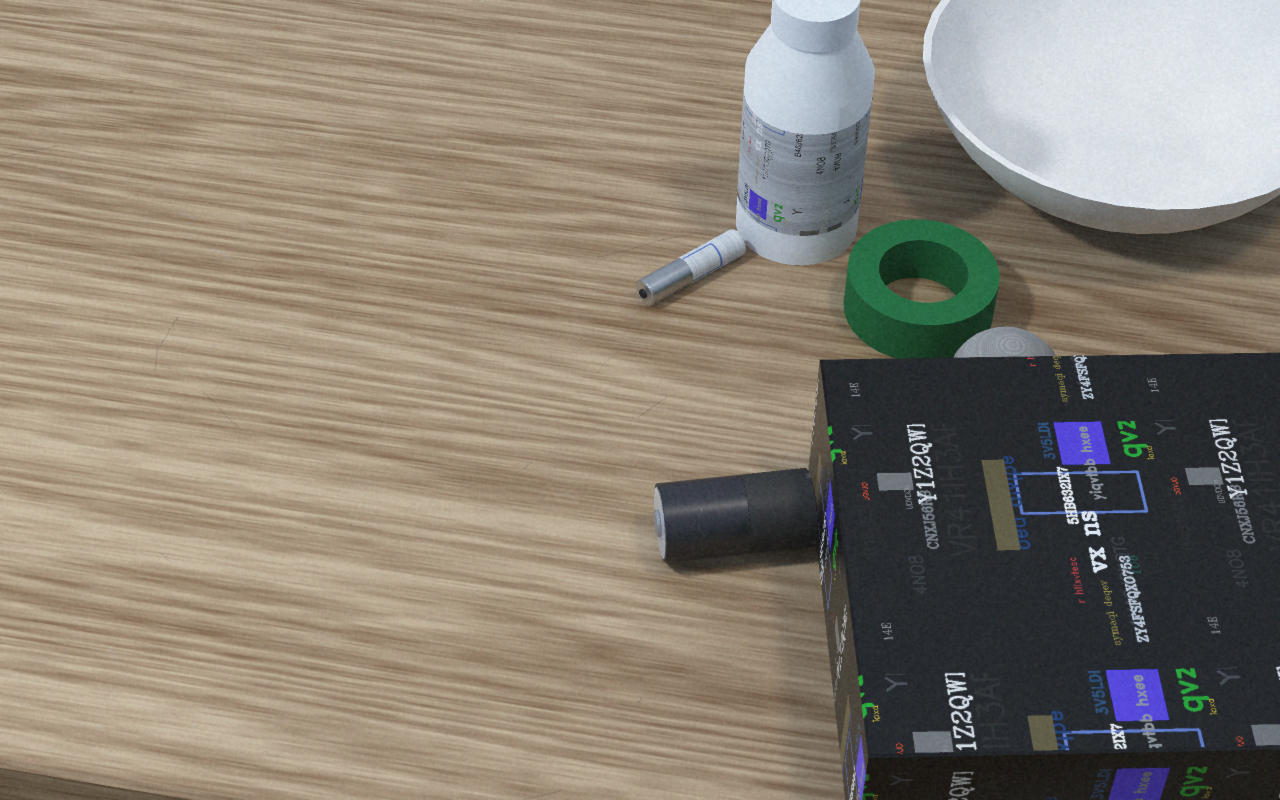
farthest of the spot at pixel (1166, 405) and the spot at pixel (1089, 35): the spot at pixel (1089, 35)
the bottle at (804, 132) to the battery at (690, 267) dist: 0.07 m
the spot at pixel (39, 445) to the bowl at (1115, 105) dist: 0.43 m
d(the spot at pixel (1089, 35), the spot at pixel (331, 286)): 0.32 m
